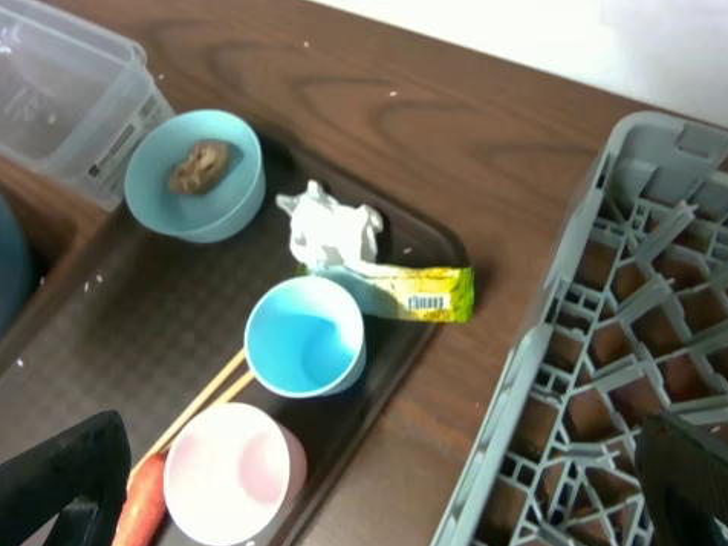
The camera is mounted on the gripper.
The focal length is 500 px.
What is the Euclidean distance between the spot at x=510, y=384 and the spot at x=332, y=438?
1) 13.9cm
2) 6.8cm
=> 1
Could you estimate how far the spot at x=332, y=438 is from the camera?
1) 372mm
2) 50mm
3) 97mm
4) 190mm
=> 1
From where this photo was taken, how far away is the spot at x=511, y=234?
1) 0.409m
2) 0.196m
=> 1
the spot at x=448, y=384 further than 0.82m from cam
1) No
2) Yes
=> 1
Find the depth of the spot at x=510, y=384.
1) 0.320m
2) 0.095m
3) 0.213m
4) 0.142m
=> 1
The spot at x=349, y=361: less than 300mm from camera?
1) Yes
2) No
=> 2
